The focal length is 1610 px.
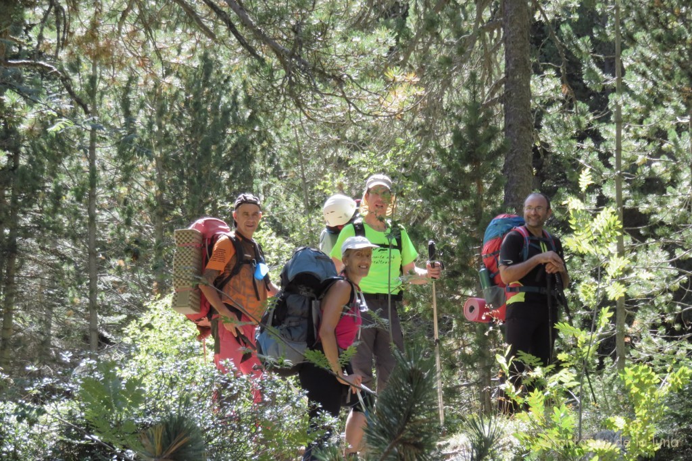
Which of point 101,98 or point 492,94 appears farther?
point 101,98

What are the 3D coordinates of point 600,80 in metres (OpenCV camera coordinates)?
(2.78, -1.64, 17.59)

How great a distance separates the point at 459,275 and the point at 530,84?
4150 mm

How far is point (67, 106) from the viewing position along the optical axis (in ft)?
32.3

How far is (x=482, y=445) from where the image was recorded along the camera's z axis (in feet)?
14.5

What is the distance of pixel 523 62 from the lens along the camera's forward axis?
1669 centimetres

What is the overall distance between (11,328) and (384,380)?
18.9 m

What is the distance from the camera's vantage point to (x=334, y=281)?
7828 mm

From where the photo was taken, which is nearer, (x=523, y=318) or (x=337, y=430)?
(x=337, y=430)

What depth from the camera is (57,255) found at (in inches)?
1118

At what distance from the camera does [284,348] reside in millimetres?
7180

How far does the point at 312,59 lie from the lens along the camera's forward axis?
11.0m

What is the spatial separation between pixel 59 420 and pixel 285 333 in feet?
6.72

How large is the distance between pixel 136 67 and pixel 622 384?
27.9ft

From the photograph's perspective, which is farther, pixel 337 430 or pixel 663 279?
pixel 663 279

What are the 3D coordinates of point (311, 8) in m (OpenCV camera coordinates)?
(-0.24, -1.54, 11.14)

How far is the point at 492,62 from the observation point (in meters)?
19.4

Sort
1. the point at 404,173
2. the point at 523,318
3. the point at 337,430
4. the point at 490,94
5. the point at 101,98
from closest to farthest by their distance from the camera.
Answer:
the point at 337,430 < the point at 523,318 < the point at 404,173 < the point at 490,94 < the point at 101,98

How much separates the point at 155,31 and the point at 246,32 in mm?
2684

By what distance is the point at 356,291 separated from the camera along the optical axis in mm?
8047

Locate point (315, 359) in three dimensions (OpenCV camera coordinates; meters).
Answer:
(-0.11, 0.48, 5.96)

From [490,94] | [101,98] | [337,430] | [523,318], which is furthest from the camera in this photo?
[101,98]

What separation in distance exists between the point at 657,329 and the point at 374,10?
16.4ft
